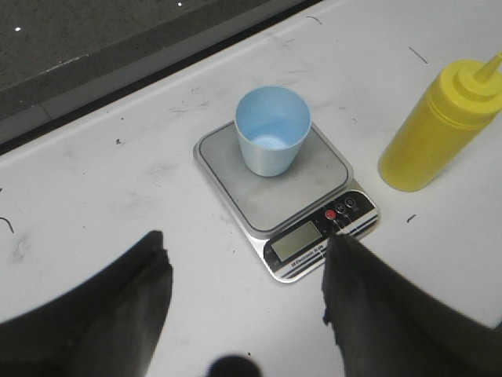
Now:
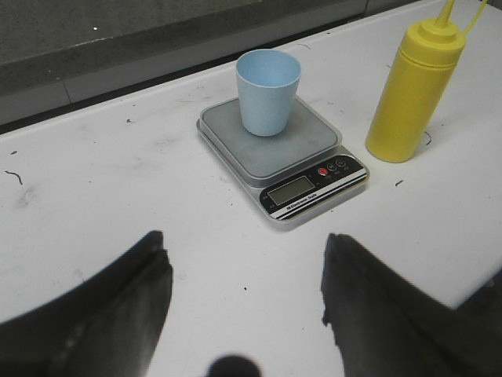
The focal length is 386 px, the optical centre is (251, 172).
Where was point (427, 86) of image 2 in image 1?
[454, 139]
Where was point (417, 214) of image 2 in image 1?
[427, 258]
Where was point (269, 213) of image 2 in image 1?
[273, 271]
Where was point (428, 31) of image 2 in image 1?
[465, 86]
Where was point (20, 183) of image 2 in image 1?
[11, 231]
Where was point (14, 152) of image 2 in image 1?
[0, 190]
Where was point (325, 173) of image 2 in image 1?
[333, 216]
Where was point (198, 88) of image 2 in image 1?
[193, 90]
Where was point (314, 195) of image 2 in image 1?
[321, 246]
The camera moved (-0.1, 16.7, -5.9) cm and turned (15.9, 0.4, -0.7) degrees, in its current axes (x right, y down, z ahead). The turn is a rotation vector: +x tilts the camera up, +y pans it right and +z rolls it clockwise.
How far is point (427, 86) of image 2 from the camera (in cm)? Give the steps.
Same point in image 1: (454, 139)
Lens distortion: small
With the camera's turn undone = (454, 139) rotated by (-15.9, -0.4, 0.7) degrees = (453, 250)
Parallax in y = 250 - 86 = 164 px
Pixels from centre = 250 - 172 = 78 px
Depth = (focal length × move down - pixels from centre × move ahead) / parallax = (386 × 16.7 - 78 × (-5.9)) / 164 = (6446.2 - (-460.2)) / 164 = 6906.4 / 164 = 42.1 cm
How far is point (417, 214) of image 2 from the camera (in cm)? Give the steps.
Same point in image 1: (427, 258)
Lens distortion: small
With the camera's turn undone = (427, 258) rotated by (-15.9, -0.4, 0.7) degrees = (441, 383)
Parallax in y = 383 - 214 = 169 px
Pixels from centre = 383 - 172 = 211 px
Depth = (focal length × move down - pixels from centre × move ahead) / parallax = (386 × 16.7 - 211 × (-5.9)) / 169 = (6446.2 - (-1244.9)) / 169 = 7691.1 / 169 = 45.5 cm
